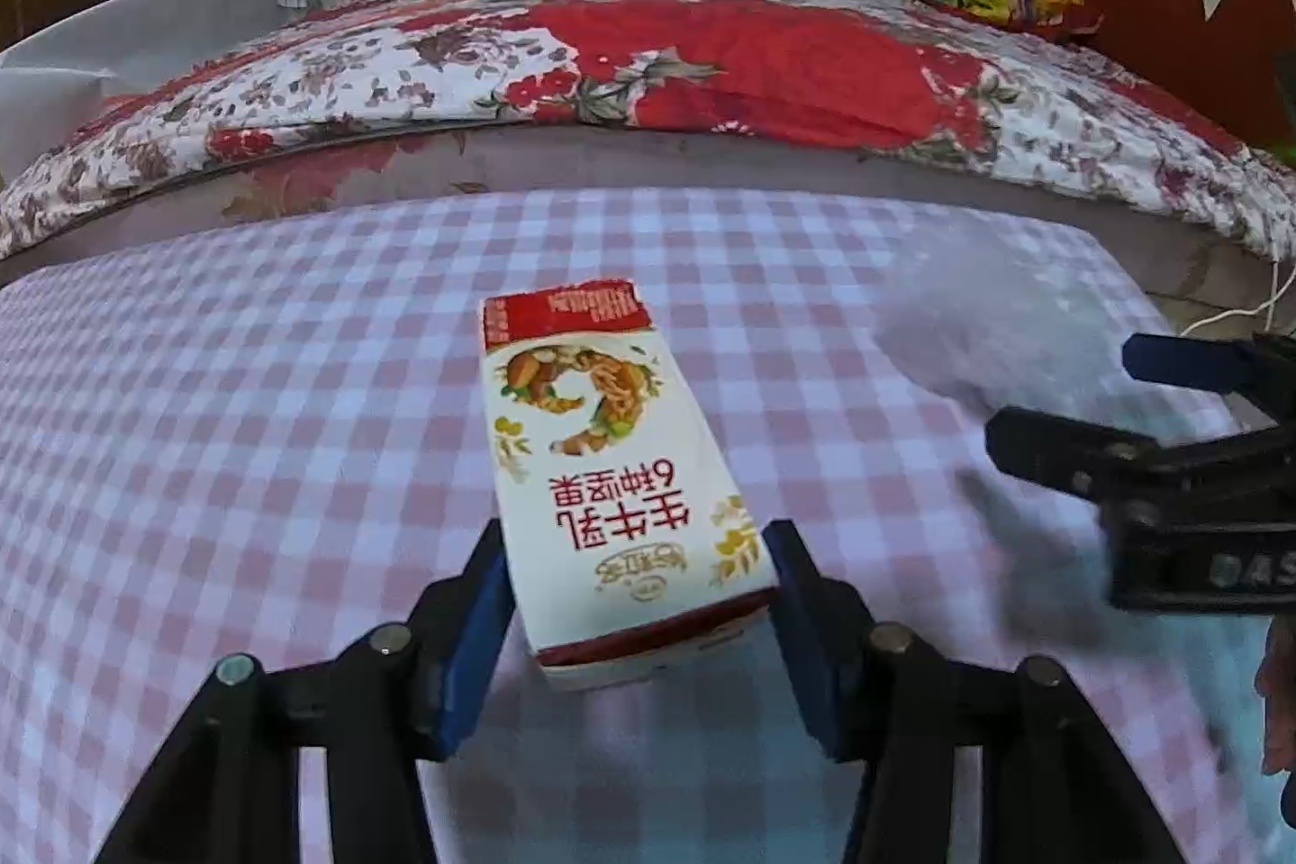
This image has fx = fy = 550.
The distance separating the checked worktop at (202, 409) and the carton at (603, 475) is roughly 196 millimetres.
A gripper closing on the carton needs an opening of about 50 millimetres.
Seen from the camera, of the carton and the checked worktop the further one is the checked worktop.
